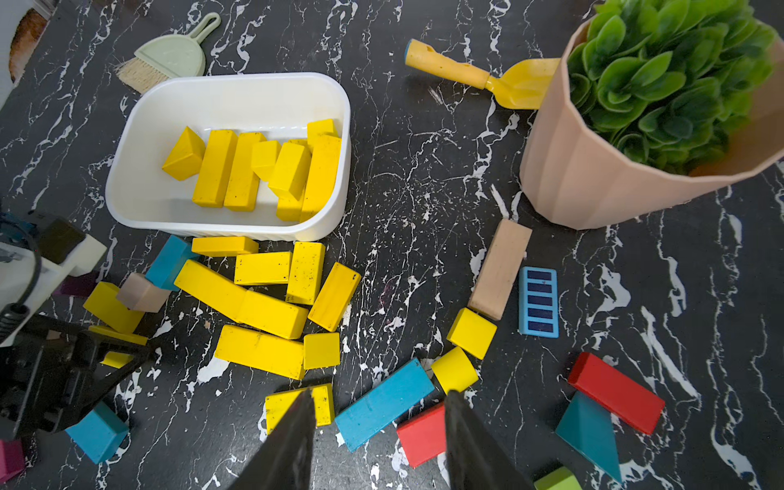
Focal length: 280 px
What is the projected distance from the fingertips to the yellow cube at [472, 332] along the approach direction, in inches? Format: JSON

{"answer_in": 4.7}

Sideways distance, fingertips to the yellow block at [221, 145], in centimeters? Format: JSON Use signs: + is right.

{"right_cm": -19.4}

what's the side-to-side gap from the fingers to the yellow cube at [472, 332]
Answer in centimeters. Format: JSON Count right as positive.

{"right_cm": 7.7}

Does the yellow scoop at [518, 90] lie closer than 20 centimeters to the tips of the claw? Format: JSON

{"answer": false}

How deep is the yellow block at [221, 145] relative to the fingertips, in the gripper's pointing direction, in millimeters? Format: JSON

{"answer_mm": 285}

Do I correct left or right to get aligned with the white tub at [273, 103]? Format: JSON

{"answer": "left"}

